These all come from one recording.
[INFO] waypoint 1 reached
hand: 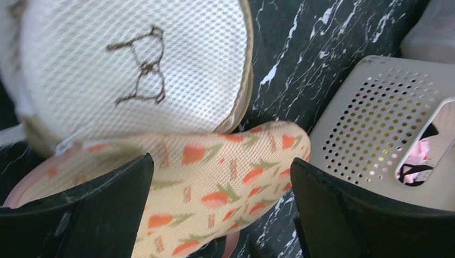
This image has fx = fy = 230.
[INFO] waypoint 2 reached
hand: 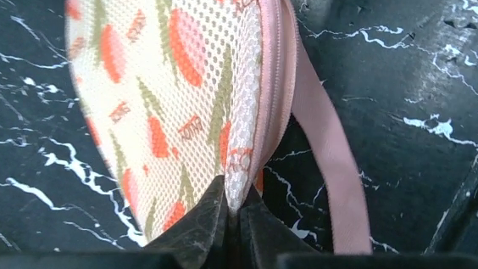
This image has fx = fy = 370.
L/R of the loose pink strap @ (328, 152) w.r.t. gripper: Right
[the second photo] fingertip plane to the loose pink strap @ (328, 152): 6 cm
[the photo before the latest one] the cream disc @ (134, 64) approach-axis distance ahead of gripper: 5 cm
